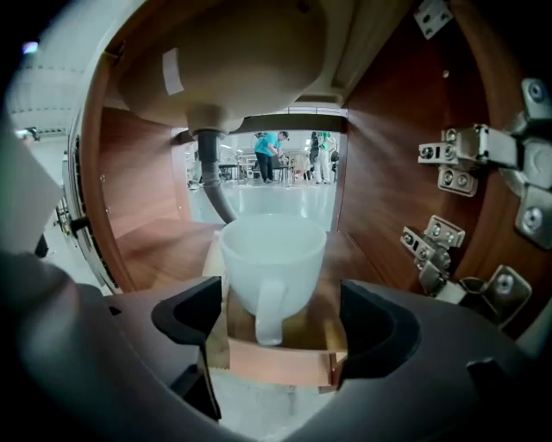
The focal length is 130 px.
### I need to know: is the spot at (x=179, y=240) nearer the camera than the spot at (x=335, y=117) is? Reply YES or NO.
YES

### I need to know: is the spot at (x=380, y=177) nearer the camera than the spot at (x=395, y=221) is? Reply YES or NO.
NO

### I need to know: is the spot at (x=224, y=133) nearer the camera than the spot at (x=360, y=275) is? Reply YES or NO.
NO

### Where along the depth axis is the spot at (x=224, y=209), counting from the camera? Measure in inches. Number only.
9.9

